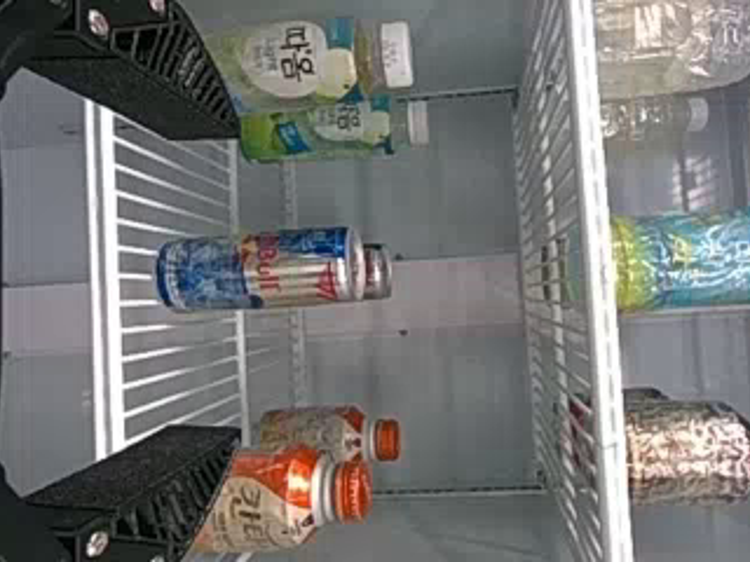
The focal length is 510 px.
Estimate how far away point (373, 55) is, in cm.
32.5
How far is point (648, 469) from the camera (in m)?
0.309
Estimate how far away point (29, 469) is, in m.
0.656
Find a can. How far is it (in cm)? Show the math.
Location: (287, 268)
Opposite edges: (257, 234), (261, 307)
Span in the image = √((261 - 257)² + (307 - 234)²) = 73 px
Actual span ≈ 4.8 cm
Depth = focal length × actual span / span in the image = 510 × 4.8 / 73 = 33.5 cm
